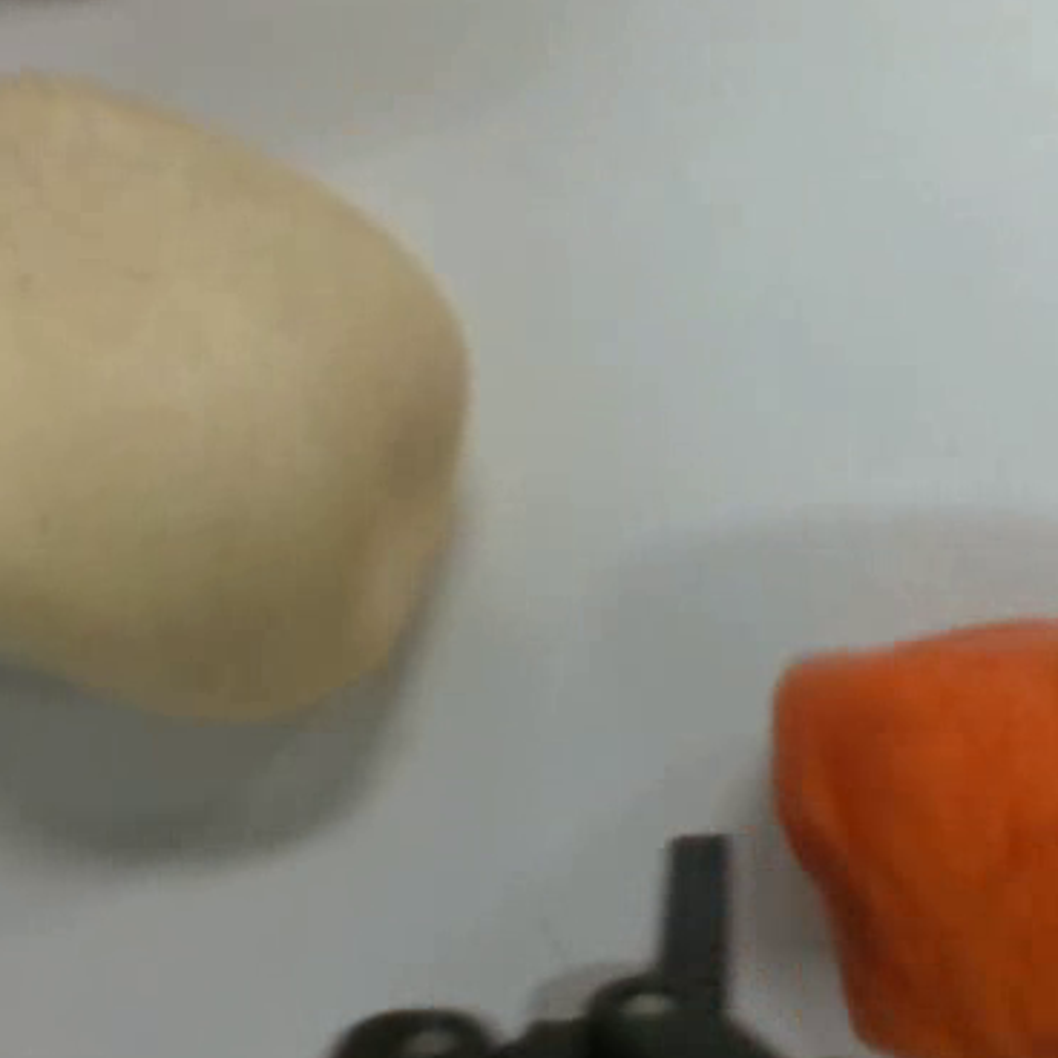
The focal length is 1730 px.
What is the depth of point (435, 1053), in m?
0.124
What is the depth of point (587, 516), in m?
0.247
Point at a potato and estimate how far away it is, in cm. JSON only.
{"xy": [127, 392], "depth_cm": 19.1}
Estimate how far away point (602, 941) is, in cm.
24.1
